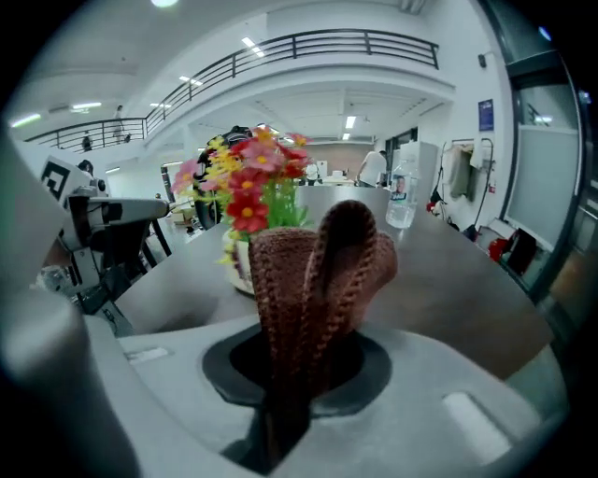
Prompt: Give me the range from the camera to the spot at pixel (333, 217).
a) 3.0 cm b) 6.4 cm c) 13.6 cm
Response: b

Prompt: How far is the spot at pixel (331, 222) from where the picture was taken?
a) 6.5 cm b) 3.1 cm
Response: a

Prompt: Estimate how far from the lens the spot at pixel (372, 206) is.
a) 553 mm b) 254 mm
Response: a

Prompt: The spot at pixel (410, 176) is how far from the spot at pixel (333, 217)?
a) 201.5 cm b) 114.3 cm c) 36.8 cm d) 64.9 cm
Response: c

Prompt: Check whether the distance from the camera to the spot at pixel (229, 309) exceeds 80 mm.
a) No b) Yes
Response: b

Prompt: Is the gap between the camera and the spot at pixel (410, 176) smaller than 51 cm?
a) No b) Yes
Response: b

